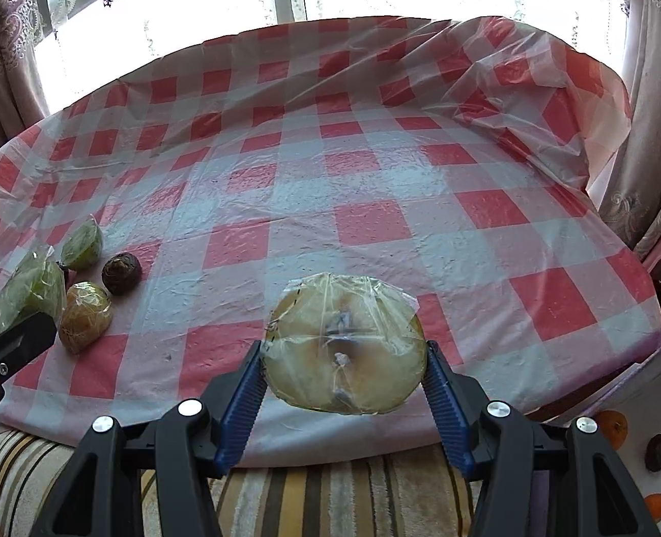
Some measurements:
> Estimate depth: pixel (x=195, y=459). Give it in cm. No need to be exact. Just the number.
6
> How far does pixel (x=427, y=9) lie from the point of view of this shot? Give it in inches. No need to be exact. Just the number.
19
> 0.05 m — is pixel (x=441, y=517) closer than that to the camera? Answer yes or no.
no
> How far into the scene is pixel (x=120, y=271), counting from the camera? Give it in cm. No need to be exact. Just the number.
22
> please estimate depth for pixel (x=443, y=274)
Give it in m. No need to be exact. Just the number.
0.21
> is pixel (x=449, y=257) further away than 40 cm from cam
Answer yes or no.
no
